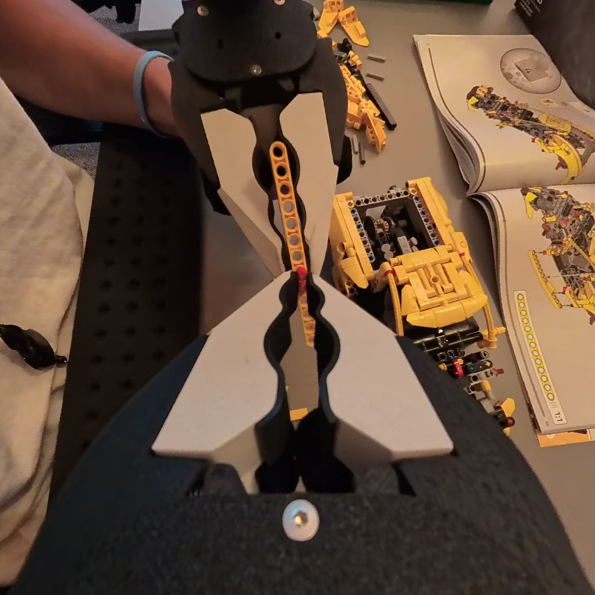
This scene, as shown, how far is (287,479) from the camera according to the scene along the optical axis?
24.3 centimetres

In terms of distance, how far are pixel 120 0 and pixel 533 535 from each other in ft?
4.01

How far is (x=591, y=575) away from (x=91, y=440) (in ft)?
1.32

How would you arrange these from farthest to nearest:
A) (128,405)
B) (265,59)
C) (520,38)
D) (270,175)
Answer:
(520,38)
(270,175)
(265,59)
(128,405)

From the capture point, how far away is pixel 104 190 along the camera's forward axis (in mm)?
300

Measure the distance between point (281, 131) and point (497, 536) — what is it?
17.5cm

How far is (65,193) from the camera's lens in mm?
256

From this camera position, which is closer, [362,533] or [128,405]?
[362,533]

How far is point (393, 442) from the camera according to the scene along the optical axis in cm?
6.3

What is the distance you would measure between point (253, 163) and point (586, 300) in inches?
14.08

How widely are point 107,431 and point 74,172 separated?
14.50 inches

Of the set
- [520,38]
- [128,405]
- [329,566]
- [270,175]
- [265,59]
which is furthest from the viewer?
[520,38]

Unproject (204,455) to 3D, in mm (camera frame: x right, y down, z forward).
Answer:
(-19, 33, 62)

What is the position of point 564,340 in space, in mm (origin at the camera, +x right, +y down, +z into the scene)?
(263, 43, 292)

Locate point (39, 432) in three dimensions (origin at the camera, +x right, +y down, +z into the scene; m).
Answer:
(-0.192, 0.101, 0.230)

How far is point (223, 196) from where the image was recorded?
0.16 meters

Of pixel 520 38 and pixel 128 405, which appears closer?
pixel 128 405

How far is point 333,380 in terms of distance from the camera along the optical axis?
79mm

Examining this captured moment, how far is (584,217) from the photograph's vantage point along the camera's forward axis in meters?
0.31

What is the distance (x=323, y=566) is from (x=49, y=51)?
1.368ft

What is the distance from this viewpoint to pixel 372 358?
8.6 centimetres

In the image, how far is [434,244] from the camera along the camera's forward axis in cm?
27.8

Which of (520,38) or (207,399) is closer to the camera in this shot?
(207,399)
